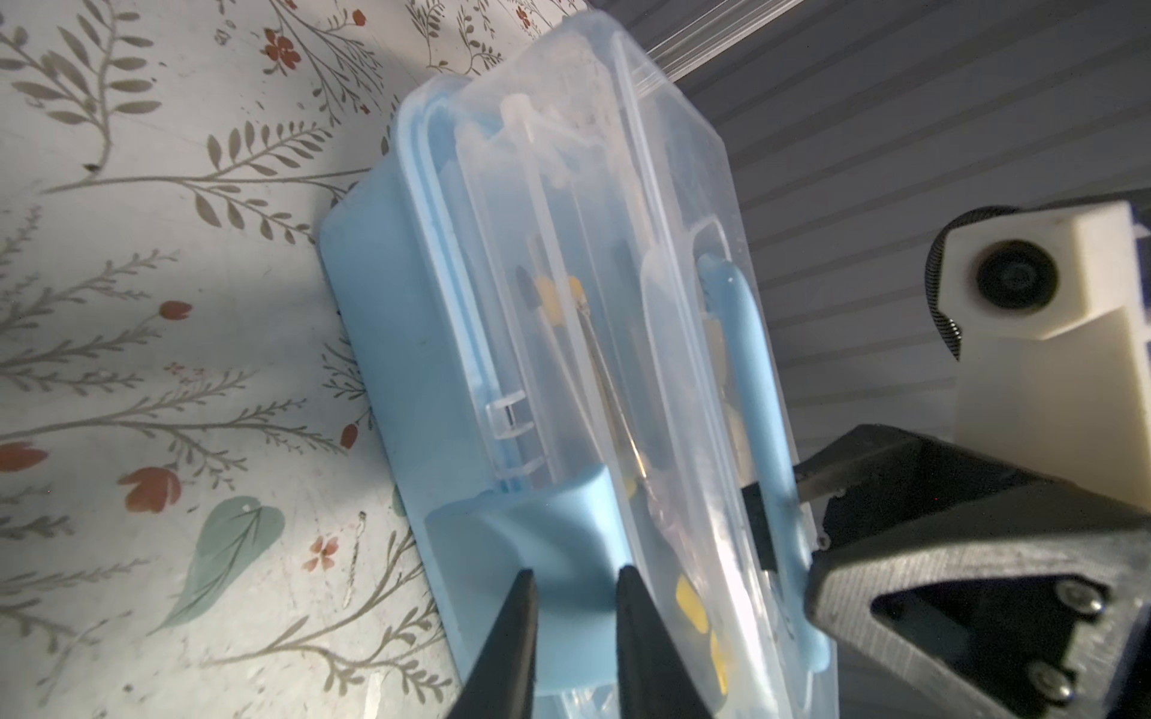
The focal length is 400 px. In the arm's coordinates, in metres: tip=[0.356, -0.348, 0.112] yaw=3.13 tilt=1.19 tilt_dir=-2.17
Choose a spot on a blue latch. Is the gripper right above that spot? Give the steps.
Blue latch: pixel (547, 529)
Going straight down, the gripper lands at: (572, 593)
Error right in the image: about -0.012 m
Error up in the image: about 0.013 m
Image right, in the arm's axes = (cos(yaw), sin(yaw)) = (cos(3.13), sin(3.13)) = (-1.000, 0.012)
Image up, in the arm's axes = (-sin(yaw), cos(yaw)) = (-0.012, -1.000)
Move = error right * image right + error up * image up = -0.012 * (-1.000, 0.012) + 0.013 * (-0.012, -1.000) = (0.012, -0.013) m
Goal = tip + move = (0.356, -0.348) + (0.012, -0.013) = (0.368, -0.361) m
Length of the move = sqrt(0.012^2 + (-0.013)^2) = 0.018 m
Lined up (within 0.02 m)? 0.018 < 0.02, so yes
